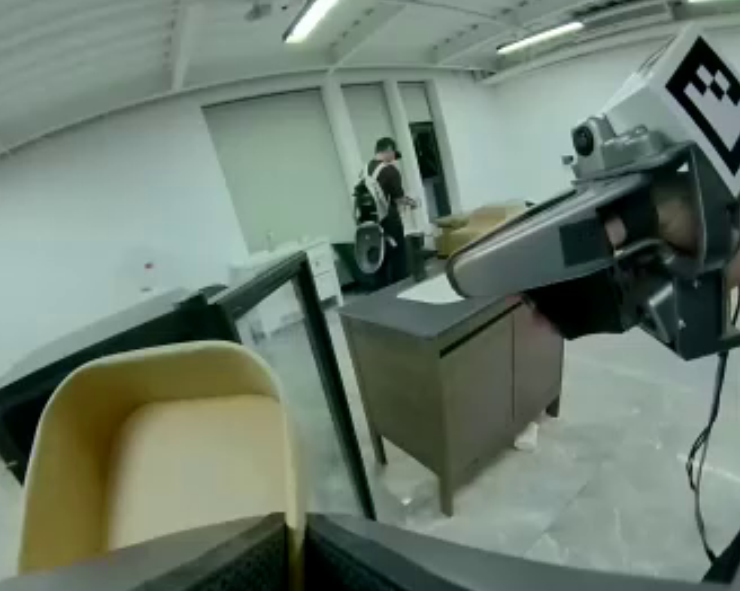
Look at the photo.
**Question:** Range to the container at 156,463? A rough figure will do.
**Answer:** Roughly 12 cm from the viewpoint.

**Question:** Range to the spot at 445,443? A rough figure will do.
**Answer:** Roughly 103 cm from the viewpoint.

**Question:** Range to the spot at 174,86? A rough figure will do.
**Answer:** Roughly 290 cm from the viewpoint.

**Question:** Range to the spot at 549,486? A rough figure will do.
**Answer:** Roughly 117 cm from the viewpoint.

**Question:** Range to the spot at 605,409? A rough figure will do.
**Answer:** Roughly 149 cm from the viewpoint.

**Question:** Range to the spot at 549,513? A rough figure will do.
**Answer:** Roughly 106 cm from the viewpoint.

